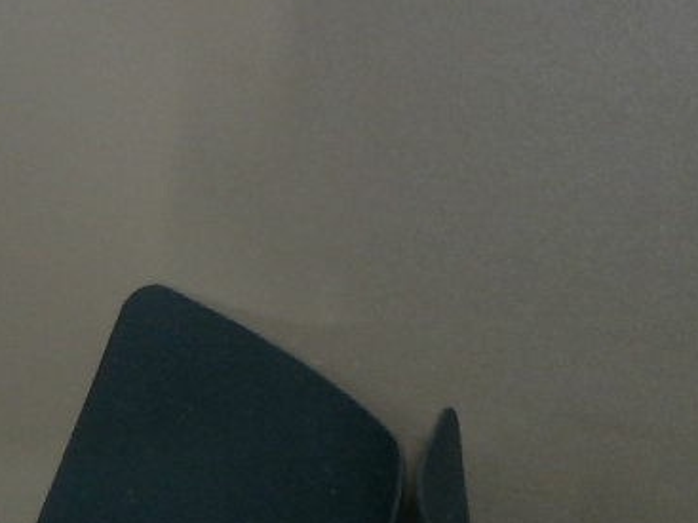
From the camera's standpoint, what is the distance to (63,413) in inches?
9.84

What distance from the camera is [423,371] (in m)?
0.226

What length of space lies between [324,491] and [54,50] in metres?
0.147

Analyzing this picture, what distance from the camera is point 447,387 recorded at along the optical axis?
224 mm

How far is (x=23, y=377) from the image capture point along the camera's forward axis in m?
0.253

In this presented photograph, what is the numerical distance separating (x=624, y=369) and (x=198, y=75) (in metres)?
0.136

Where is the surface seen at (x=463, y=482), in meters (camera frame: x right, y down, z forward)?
(0.028, 0.054, 0.221)

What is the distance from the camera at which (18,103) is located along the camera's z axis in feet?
0.838

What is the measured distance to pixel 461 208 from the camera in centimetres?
22.4

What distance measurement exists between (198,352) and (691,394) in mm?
124

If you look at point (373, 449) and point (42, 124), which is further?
point (42, 124)

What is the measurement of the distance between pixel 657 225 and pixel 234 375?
113 mm

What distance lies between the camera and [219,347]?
236 millimetres

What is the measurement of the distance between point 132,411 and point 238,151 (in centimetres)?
7.7

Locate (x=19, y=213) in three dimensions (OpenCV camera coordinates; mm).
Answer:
(-96, -14, 255)

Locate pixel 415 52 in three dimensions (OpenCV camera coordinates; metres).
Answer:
(0.017, -0.055, 0.227)

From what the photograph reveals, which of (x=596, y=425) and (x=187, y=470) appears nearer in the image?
(x=596, y=425)

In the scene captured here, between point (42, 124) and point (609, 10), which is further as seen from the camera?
point (42, 124)

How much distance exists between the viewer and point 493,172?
0.729ft

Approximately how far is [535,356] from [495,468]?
0.029 metres

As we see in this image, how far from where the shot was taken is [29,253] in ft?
0.833
